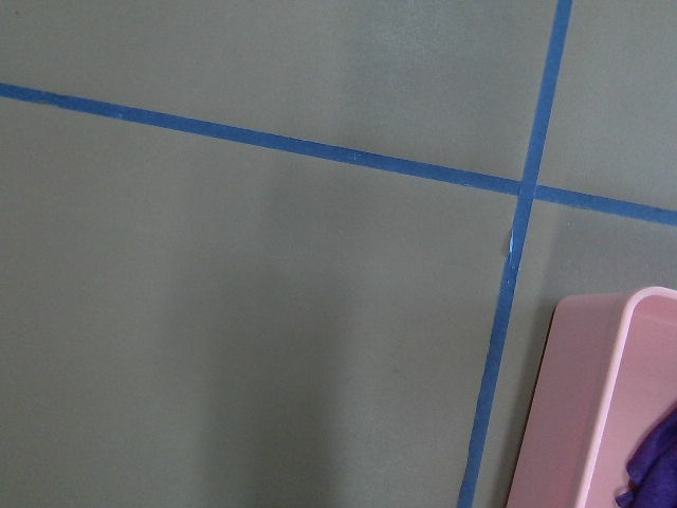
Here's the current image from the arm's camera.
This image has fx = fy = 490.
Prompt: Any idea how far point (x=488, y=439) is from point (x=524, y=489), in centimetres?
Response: approx. 3.7 cm

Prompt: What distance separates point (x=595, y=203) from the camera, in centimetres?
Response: approx. 33.0 cm

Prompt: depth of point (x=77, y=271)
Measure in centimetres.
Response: approx. 34.3 cm

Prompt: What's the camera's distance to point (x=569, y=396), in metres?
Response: approx. 0.268 m

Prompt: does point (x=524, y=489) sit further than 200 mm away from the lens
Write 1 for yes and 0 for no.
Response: 1

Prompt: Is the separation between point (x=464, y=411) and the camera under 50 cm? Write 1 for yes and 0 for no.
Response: 1

